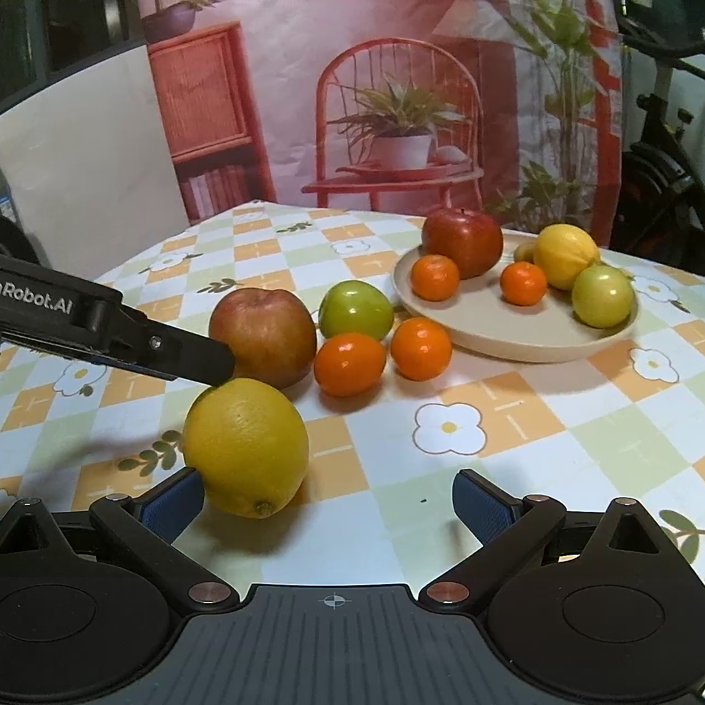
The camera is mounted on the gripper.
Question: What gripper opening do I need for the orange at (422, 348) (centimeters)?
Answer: 3.5

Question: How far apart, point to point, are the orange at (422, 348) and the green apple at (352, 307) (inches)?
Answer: 2.1

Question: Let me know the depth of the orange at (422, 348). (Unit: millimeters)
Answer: 222

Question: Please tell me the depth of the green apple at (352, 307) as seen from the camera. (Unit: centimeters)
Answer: 24.8

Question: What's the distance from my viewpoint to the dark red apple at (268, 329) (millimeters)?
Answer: 221

